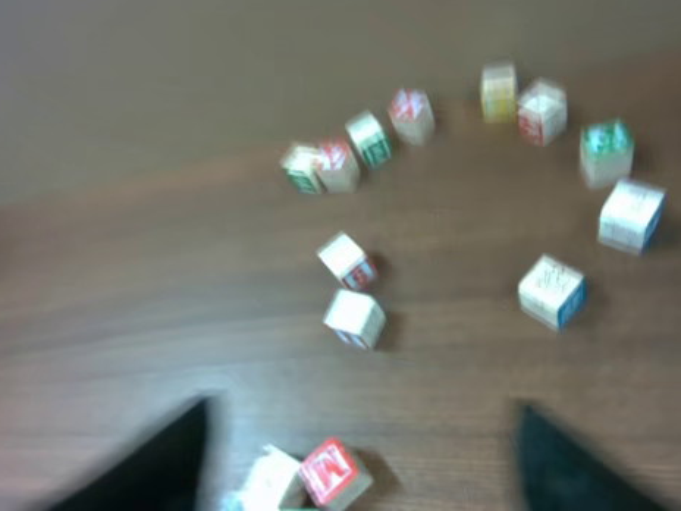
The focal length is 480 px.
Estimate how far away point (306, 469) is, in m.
0.298
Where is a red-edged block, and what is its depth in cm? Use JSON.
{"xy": [336, 479], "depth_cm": 28.8}
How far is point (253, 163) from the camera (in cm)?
55.5
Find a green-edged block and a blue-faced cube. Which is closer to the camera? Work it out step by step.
Green-edged block: at (605, 137), depth ≈ 36.1 cm
Blue-faced cube: at (552, 285), depth ≈ 30.9 cm
Compare the depths: 30.9 < 36.1
Answer: blue-faced cube
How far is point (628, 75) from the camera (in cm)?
43.0
